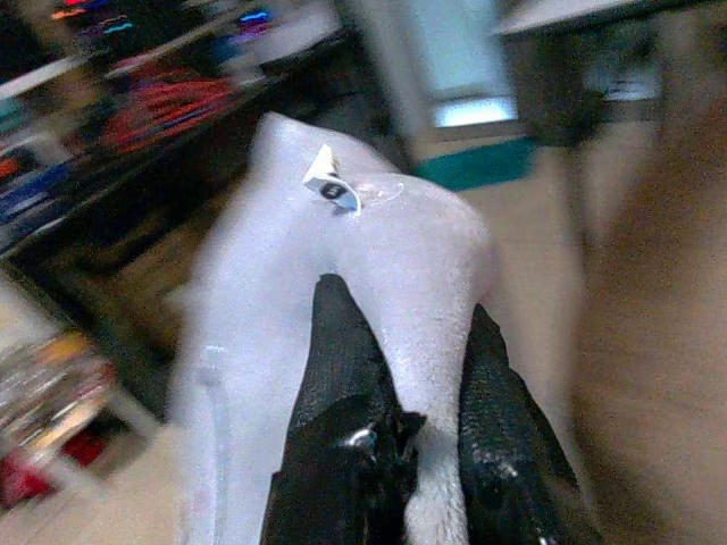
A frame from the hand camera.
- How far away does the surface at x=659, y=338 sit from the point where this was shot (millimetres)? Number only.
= 290
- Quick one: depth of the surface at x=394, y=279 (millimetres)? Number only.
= 69
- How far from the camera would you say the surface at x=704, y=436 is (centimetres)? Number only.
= 27.6
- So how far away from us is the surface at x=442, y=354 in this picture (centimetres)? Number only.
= 6.3
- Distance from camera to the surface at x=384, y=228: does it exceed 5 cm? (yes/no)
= Yes
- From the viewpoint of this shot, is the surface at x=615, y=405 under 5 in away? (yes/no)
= No
